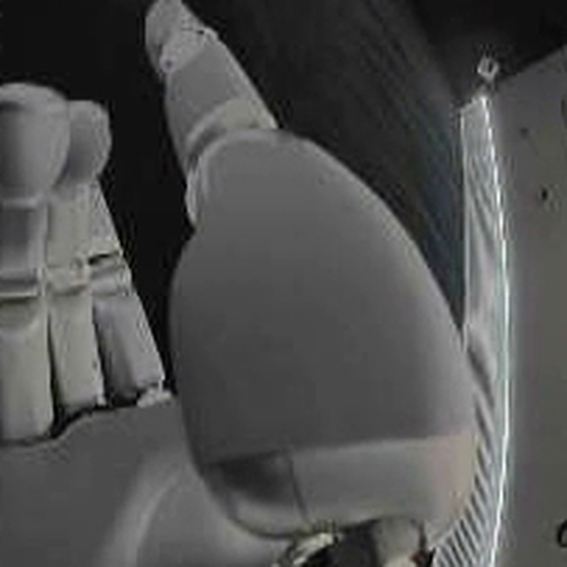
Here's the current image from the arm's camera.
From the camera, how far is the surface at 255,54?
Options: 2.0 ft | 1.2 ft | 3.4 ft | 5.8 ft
3.4 ft
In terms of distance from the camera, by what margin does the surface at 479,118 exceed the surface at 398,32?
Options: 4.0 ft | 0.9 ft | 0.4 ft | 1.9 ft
1.9 ft
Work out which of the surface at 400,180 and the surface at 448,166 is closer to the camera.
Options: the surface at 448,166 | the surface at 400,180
the surface at 400,180
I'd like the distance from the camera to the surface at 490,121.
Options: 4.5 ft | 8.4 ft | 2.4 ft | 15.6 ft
8.4 ft
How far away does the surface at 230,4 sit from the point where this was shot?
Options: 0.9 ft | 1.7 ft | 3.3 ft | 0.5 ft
3.3 ft
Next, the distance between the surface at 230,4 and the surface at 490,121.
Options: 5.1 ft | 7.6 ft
7.6 ft
